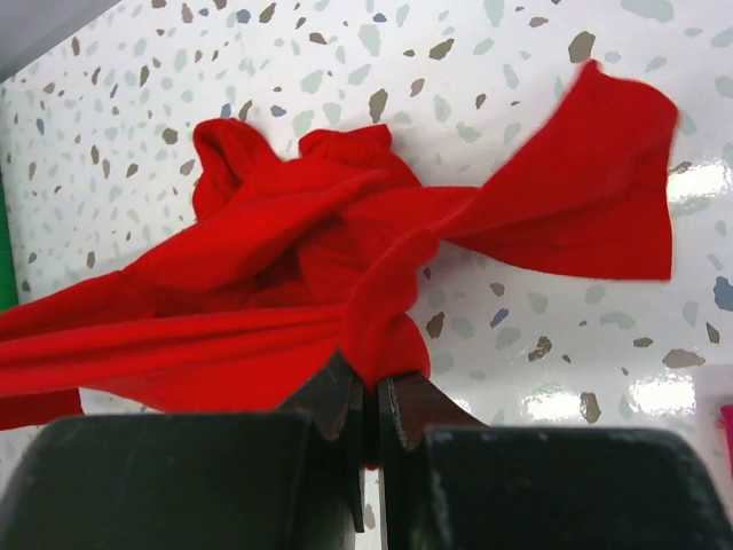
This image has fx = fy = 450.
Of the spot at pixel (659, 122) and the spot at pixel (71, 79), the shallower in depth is the spot at pixel (659, 122).
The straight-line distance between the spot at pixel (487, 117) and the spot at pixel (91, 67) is 42.5 cm.
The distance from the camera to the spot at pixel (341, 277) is 31.6 cm.
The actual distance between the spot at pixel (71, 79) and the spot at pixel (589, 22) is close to 50.9 cm.
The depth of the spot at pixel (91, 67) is 46.8 cm.
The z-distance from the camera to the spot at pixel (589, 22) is 27.5 cm.
